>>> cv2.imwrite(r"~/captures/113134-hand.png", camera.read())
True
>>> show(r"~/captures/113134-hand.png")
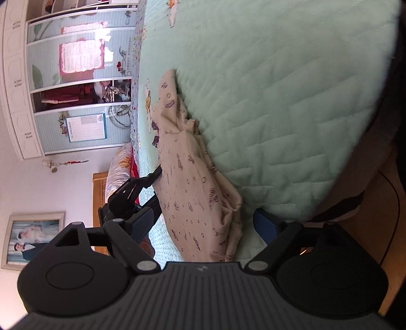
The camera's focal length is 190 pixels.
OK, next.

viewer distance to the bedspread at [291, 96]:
8.3 centimetres.
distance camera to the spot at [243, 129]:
12.7 centimetres.
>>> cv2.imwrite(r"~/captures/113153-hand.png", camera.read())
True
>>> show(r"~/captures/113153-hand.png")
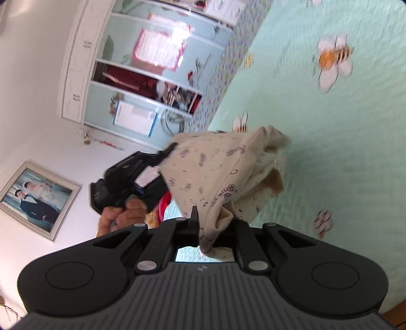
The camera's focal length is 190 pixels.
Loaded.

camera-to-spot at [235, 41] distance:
107.6 centimetres.
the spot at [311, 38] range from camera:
31.7 centimetres.
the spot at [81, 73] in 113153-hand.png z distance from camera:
203.7 centimetres.
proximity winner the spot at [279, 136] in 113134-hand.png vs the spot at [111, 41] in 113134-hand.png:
The spot at [279, 136] in 113134-hand.png.
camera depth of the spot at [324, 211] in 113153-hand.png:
21.2 centimetres.
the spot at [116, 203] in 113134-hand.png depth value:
33.2 centimetres.
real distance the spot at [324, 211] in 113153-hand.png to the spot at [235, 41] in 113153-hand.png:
126.1 centimetres.
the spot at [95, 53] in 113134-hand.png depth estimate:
172.9 centimetres.
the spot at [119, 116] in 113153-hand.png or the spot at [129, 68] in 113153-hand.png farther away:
The spot at [119, 116] in 113153-hand.png.
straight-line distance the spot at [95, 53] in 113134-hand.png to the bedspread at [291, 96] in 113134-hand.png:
252.6 centimetres.
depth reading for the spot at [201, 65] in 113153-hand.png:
216.4 centimetres.
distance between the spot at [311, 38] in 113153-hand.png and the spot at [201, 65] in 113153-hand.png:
210.7 centimetres.
